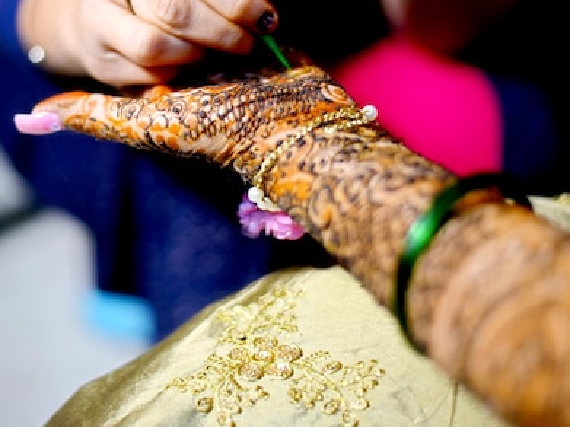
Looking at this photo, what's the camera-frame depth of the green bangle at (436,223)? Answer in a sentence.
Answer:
Its depth is about 0.342 metres.
